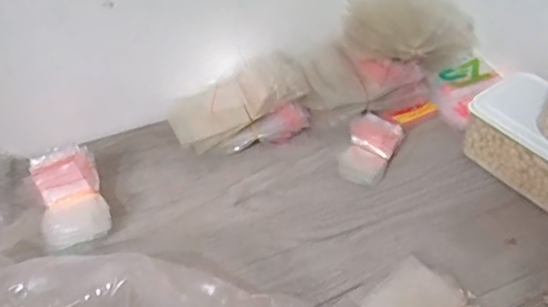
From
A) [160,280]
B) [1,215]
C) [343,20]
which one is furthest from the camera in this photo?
[343,20]

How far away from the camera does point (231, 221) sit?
0.682 m

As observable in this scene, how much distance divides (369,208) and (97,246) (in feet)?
1.159

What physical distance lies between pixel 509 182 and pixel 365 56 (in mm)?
273

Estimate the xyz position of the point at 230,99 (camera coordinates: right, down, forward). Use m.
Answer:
(-0.066, -0.081, 0.784)

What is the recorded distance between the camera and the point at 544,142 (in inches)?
25.01

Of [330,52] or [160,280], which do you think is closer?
[160,280]

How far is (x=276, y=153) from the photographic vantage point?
756 mm

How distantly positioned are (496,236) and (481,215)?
1.44 inches

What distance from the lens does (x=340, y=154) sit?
732 millimetres

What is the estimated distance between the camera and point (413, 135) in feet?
2.547

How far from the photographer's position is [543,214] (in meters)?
0.666

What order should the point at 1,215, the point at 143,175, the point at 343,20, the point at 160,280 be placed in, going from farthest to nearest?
the point at 343,20 > the point at 143,175 > the point at 1,215 > the point at 160,280

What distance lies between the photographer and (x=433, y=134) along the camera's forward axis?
77.9cm

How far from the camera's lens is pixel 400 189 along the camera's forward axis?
2.335ft

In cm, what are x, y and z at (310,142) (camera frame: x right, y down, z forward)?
(5.4, -1.6, 76.8)

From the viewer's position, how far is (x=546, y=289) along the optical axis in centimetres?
59.6

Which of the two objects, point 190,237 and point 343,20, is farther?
point 343,20

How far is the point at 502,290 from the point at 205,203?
0.383 m

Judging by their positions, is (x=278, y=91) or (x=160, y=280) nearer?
(x=160, y=280)

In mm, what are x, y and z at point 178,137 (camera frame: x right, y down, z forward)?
(-142, -24, 767)

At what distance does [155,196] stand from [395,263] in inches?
13.02

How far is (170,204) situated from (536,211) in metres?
0.483
